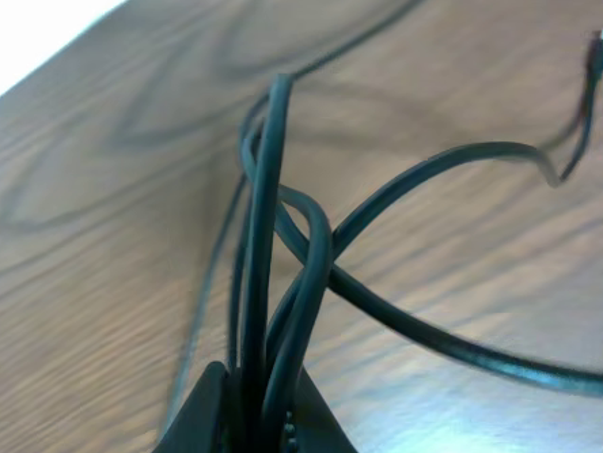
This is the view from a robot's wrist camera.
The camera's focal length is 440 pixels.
Give the depth of point (148, 202) relative to the camera. (in metres) roughly 0.303 metres
Point (292, 384) is how far from the camera (metres)? roughly 0.081 metres
What is the depth value of point (554, 60) (metres)? roughly 0.297 metres
Give me the range from the camera to point (389, 244). (in metres) roughly 0.282 metres
So how far away from us is point (545, 358) in this picture (metres)? roughly 0.261 metres
Distance of point (549, 331) relative to point (148, 202) (metres)? roughly 0.263 metres
In three-dimensional space, how far apart are point (553, 17) and point (292, 384) (metres)? roughly 0.322 metres
